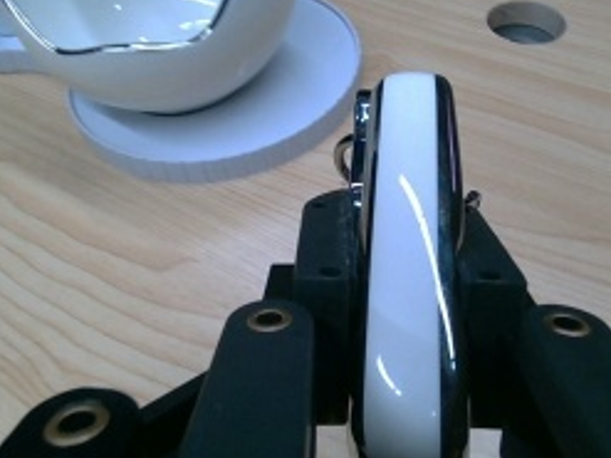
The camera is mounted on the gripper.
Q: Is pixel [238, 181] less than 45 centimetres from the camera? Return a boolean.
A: true
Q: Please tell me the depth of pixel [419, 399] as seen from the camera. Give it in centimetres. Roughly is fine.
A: about 7 centimetres
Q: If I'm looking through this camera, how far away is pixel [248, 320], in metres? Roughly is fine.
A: about 0.07 metres
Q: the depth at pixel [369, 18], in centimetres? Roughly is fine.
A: about 35 centimetres
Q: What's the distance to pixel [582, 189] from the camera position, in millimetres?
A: about 249 millimetres
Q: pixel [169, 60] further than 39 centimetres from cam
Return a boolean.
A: false
